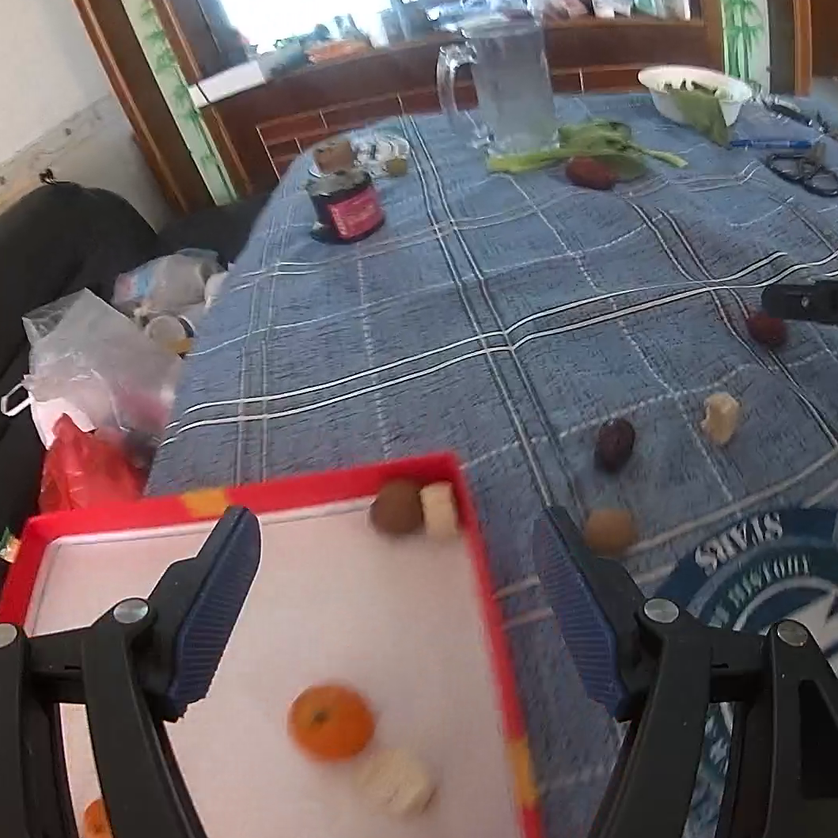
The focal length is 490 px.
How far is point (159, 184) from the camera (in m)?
1.328
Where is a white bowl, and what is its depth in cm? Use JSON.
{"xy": [737, 94], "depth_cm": 40.9}
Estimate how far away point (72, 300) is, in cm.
68.1
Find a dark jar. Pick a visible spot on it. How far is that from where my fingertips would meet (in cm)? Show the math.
Where the fingertips would meet: pixel (396, 512), depth ≈ 13.1 cm
Dark jar: pixel (346, 201), depth ≈ 39.4 cm
Forward = object depth − fingertip depth = 39.4 − 13.1 = 26.3 cm
Right of the fingertips ≈ -4.3 cm
Down from the fingertips ≈ -19.1 cm
Total distance = √(forward² + right² + down²) = √(26.3² + (-4.3)² + (-19.1)²) = 32.8 cm
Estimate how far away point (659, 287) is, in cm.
28.4
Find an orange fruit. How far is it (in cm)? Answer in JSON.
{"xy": [328, 719], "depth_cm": 13.6}
